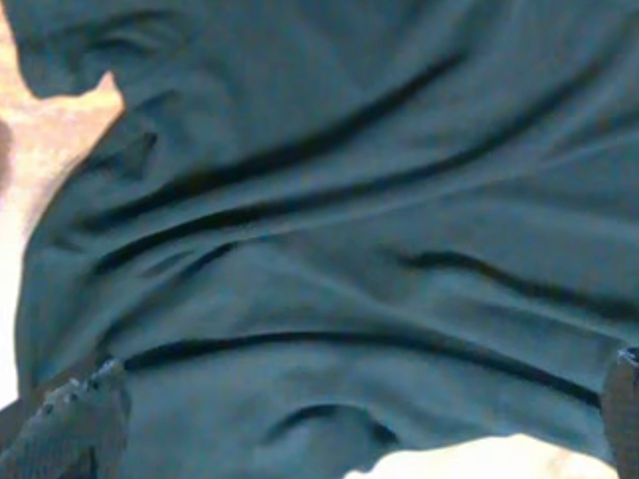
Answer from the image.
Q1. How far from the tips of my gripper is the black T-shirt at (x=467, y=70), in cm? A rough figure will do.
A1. 33 cm.

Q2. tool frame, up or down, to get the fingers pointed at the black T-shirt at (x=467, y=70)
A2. Down.

